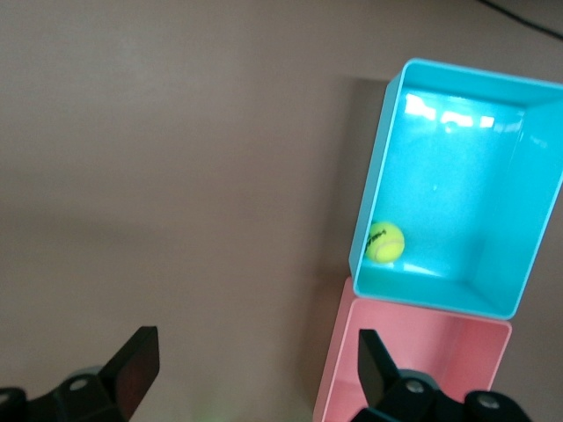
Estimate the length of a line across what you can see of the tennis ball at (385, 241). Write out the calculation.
Actual span ≈ 6.0 cm
Edges: (385, 222), (385, 262)
Span in the image = 262 − 222 = 40 px
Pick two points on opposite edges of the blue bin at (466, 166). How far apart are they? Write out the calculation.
Actual span ≈ 32.1 cm
Edges: (437, 308), (484, 72)
Span in the image = √((484 − 437)² + (308 − 72)²) = 241 px
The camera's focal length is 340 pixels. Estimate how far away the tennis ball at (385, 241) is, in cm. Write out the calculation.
Distance = focal length × actual span ÷ span in the image = 340 × 6.0 ÷ 40 = 51.0 cm
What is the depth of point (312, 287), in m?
0.59
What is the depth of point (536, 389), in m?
0.62
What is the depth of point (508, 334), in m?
0.49
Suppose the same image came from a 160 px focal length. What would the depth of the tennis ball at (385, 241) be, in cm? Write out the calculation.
Distance = focal length × actual span ÷ span in the image = 160 × 6.0 ÷ 40 = 24.0 cm
